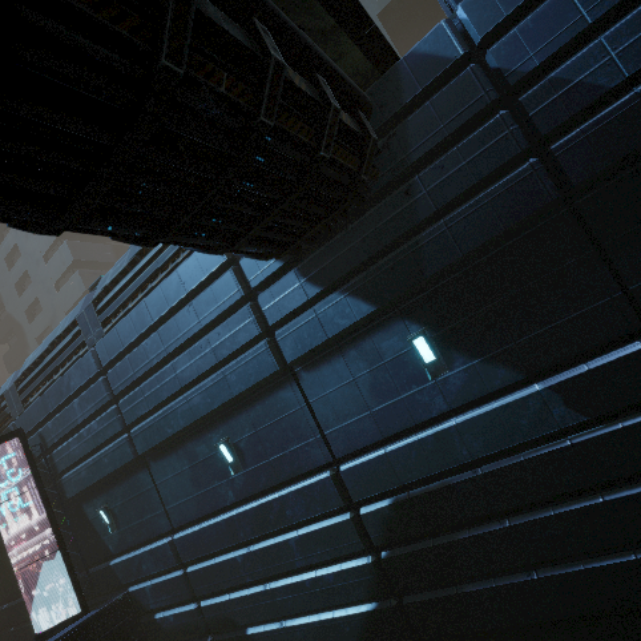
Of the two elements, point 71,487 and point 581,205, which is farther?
point 71,487

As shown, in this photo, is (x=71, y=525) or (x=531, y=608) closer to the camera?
(x=531, y=608)

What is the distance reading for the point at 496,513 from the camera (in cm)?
714

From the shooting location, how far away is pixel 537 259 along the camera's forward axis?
6.85 meters

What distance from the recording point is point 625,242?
6.26 meters

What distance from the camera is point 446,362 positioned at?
301 inches

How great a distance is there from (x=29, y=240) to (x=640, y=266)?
47429mm

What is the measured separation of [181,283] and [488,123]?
751cm

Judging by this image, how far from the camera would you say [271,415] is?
972 cm

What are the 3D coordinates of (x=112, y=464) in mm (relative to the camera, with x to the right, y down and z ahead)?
(-6239, 4366, 12597)

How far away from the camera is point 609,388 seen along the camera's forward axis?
623cm

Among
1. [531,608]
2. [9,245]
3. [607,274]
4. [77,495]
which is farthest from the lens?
[9,245]

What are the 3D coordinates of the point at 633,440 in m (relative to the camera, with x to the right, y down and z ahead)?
(4.61, 1.78, 6.09)

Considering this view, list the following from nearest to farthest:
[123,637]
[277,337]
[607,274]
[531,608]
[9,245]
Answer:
[607,274], [531,608], [277,337], [123,637], [9,245]

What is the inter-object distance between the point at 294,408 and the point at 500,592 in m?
5.17

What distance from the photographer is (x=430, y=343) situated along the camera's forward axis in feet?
25.2

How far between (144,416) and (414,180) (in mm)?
9343

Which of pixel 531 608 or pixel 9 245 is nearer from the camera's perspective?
pixel 531 608

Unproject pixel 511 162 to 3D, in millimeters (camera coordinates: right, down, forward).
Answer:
(3020, -2463, 6860)

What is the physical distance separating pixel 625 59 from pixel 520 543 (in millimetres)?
7443

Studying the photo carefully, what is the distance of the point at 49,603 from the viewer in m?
15.1

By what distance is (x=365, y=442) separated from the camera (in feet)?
28.0

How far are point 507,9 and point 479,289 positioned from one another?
167 inches
